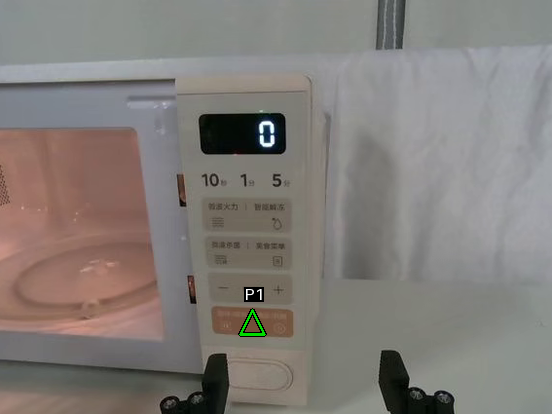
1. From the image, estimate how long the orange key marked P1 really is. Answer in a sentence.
At full length, the orange key marked P1 measures close to 0.06 m.
